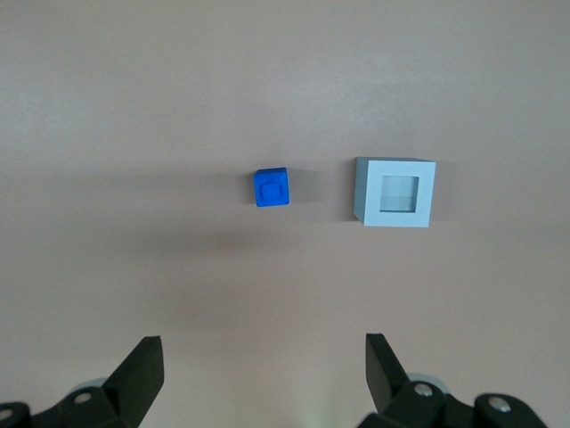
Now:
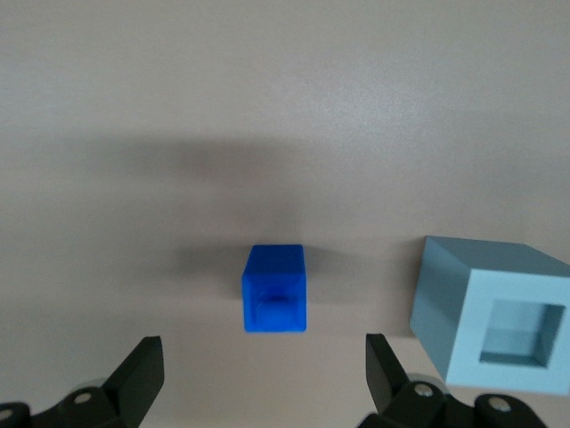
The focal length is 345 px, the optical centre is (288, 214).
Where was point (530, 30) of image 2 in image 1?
[399, 37]
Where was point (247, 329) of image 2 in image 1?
[258, 205]
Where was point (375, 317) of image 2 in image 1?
[332, 209]
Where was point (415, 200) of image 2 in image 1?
[348, 136]
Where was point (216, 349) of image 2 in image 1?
[240, 236]
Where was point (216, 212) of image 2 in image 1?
[236, 151]
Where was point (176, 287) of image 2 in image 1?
[215, 198]
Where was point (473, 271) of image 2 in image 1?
[369, 161]
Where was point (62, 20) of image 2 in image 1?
[147, 50]
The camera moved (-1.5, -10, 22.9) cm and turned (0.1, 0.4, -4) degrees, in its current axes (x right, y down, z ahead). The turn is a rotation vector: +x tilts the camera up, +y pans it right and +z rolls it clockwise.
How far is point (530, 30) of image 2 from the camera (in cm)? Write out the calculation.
In image 1: (399, 37)
Lens distortion: small
Without the rotation = (399, 37) rotated by (-0.1, -0.4, 4) degrees = (408, 46)
Parallax in x = 408 - 530 = -122 px
Pixels from centre = 408 - 288 = 120 px
Depth = (focal length * move right - pixels from centre * move ahead) / parallax = (345 * (-1.5) - 120 * 22.9) / (-122) = (-517.5 - 2748) / (-122) = -3265.5 / (-122) = 26.8 cm
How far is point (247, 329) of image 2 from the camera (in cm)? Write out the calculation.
In image 1: (258, 205)
Lens distortion: small
Without the rotation = (258, 205) rotated by (-0.1, -0.4, 4) degrees = (256, 203)
Parallax in y = 203 - 329 = -126 px
Pixels from centre = 203 - 214 = -11 px
Depth = (focal length * move down - pixels from centre * move ahead) / parallax = (345 * (-10) - (-11) * 22.9) / (-126) = (-3450 - (-251.9)) / (-126) = -3198.1 / (-126) = 25.4 cm
